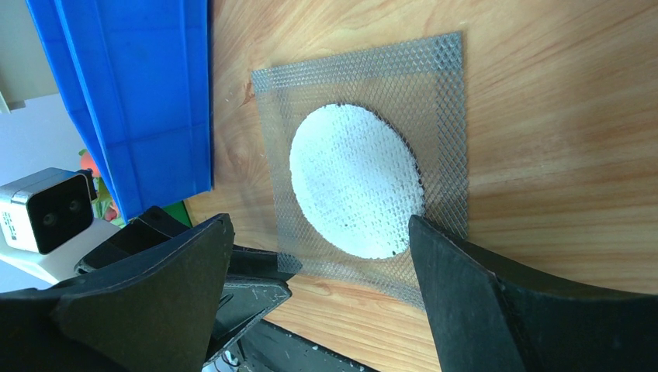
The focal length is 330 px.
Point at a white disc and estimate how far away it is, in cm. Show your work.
Location: (357, 189)
Edge pixels: (336, 105), (375, 258)
Span in the image = √((375 - 336)² + (258 - 105)²) = 158 px
Physical span ≈ 8.3 cm
Distance from the camera = focal length · physical span / span in the image = 330 · 8.3 / 158 = 17.3 cm
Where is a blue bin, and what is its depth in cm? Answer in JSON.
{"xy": [126, 46], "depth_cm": 20.7}
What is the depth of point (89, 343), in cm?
6.0
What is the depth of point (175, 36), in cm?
22.2
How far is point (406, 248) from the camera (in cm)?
16.1
